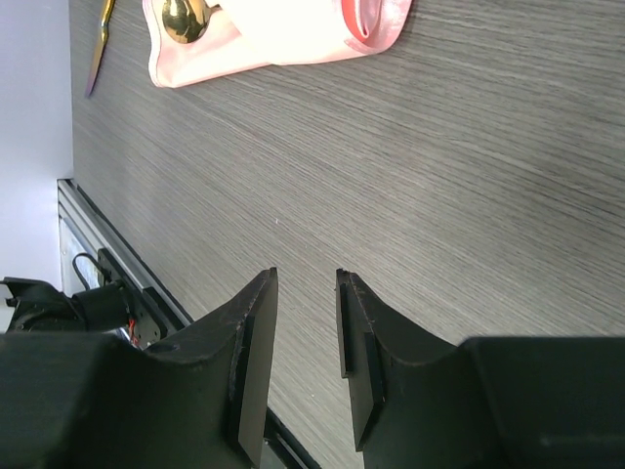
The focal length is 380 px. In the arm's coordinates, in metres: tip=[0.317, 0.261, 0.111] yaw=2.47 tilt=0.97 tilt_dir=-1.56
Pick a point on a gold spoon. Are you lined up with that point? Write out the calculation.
Gold spoon: at (186, 17)
Where the gripper would land if lowered straight down: (422, 244)
Offset right in the image ≈ -0.194 m
Offset up in the image ≈ 0.159 m
Image right, in the arm's axes = (cos(yaw), sin(yaw)) = (cos(2.47), sin(2.47)) = (-0.783, 0.622)
Image up, in the arm's axes = (-sin(yaw), cos(yaw)) = (-0.622, -0.783)
Move = offset right · image right + offset up · image up = -0.194 · (-0.783, 0.622) + 0.159 · (-0.622, -0.783) = (0.053, -0.245) m
New position = tip + move = (0.317, 0.261) + (0.053, -0.245) = (0.370, 0.016) m
Length of the move = √(0.053² + (-0.245)²) = 0.251 m
Lined up (within 0.02 m)? 0.251 ≥ 0.02, so no
